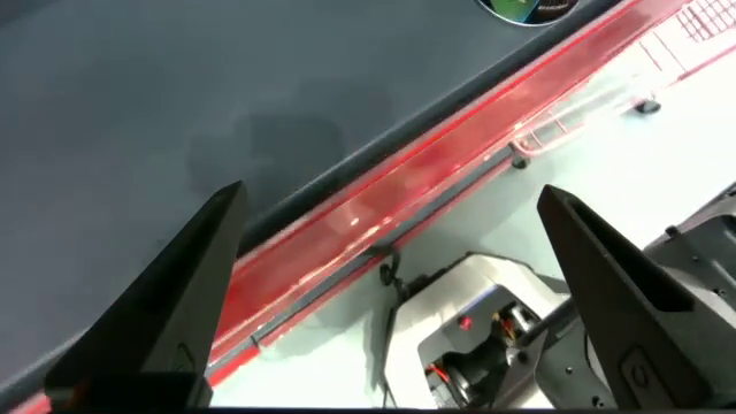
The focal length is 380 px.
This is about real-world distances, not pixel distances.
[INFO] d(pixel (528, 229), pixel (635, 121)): 0.57 m.
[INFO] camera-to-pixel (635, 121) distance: 1.28 m.
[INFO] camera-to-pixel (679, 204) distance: 1.26 m.
